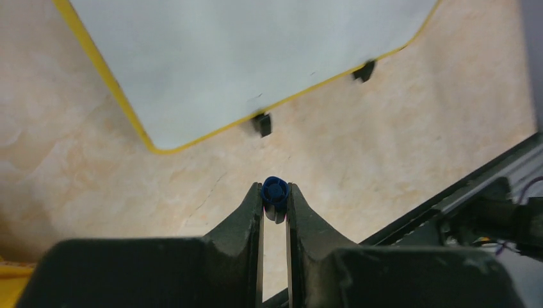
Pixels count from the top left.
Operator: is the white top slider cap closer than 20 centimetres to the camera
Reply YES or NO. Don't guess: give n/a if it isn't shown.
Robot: n/a
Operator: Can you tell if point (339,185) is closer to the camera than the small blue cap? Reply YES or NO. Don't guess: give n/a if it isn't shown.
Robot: NO
